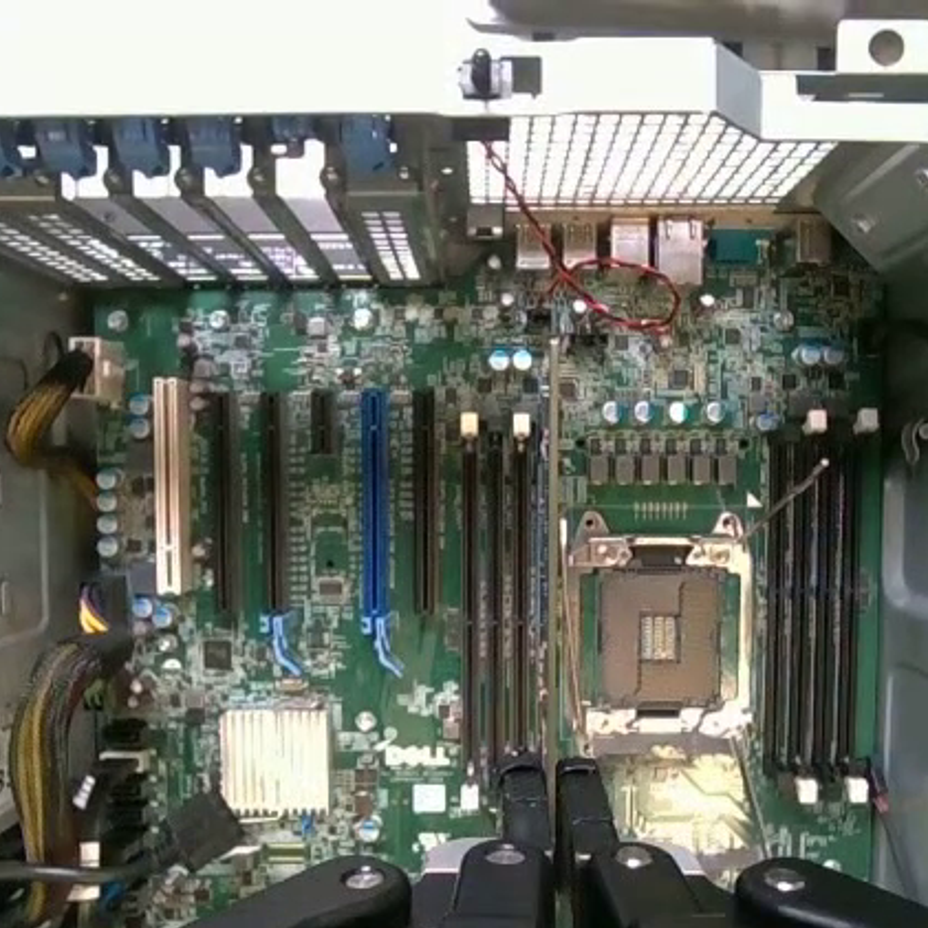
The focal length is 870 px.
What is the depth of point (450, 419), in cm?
35.4
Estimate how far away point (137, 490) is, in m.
0.35
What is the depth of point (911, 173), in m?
0.24
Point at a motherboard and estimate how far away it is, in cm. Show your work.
Pixel: (426, 534)
Opposite edges: (101, 610), (877, 547)
Apparent size = sqrt((877 - 101)**2 + (610 - 547)**2) = 779 px
Real size ~ 31.3 cm
Depth = focal length * real size / apparent size = 870 * 31.3 / 779 = 35.0 cm
